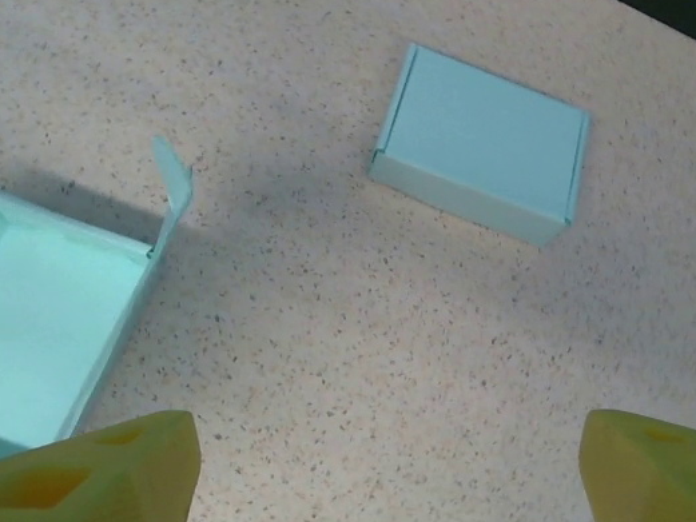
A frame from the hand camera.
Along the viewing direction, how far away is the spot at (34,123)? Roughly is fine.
37 centimeters or so.

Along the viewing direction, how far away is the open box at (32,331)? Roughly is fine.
33 centimeters or so.

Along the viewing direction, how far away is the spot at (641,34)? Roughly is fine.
49 centimeters or so.

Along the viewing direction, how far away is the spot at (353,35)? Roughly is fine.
44 centimeters or so.

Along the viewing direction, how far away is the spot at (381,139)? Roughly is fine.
36 centimeters or so.

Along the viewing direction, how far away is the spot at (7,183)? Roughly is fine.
36 centimeters or so.

